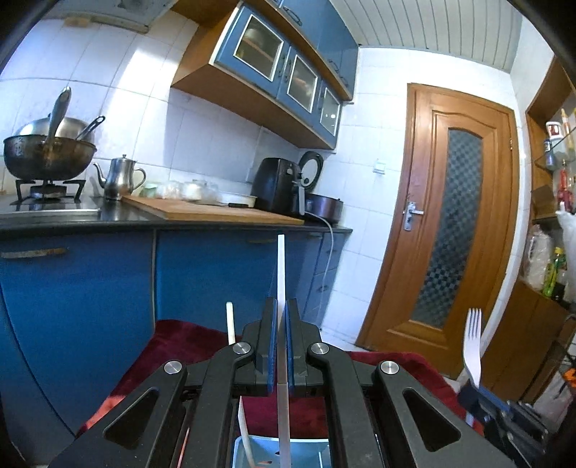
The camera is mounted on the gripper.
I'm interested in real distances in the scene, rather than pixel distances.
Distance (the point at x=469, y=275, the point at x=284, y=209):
47.6 in
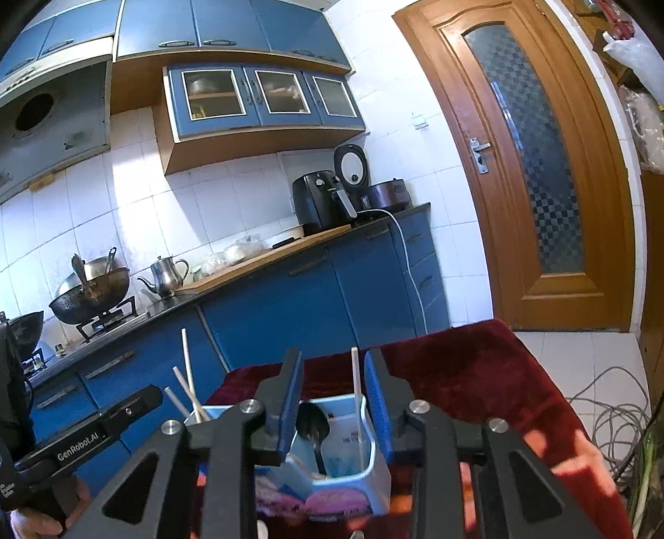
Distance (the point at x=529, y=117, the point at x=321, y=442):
55.2 in
